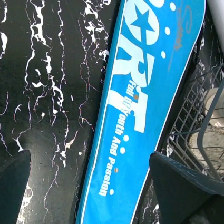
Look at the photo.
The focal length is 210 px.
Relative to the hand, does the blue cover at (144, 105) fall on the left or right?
Right.

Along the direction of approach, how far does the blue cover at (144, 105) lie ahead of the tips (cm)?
22.5 cm.

